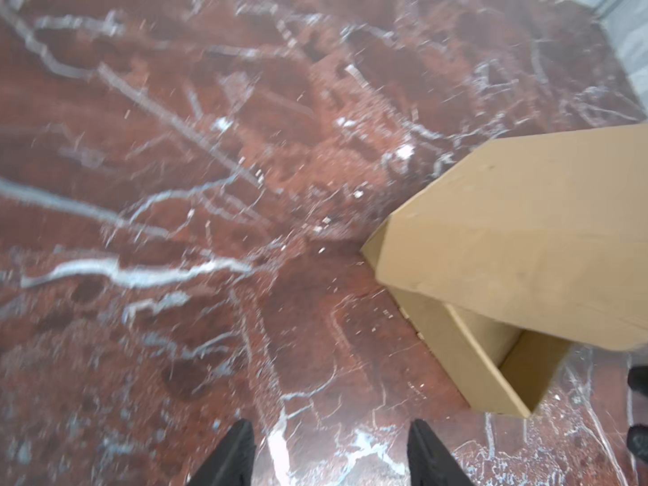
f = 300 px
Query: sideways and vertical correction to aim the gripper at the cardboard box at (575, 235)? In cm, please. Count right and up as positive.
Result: (10.2, 4.2)
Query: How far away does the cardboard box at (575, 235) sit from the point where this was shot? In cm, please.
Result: 12.6
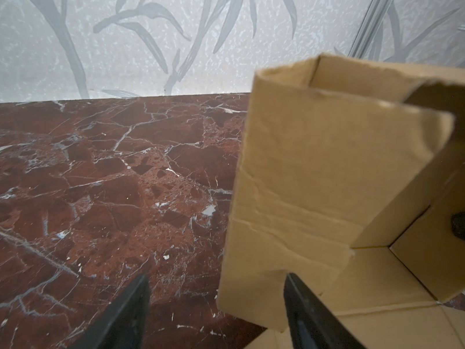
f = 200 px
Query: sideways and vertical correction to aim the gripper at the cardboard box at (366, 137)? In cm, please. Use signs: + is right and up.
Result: (4.4, 7.1)
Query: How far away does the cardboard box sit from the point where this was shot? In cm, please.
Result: 5.8
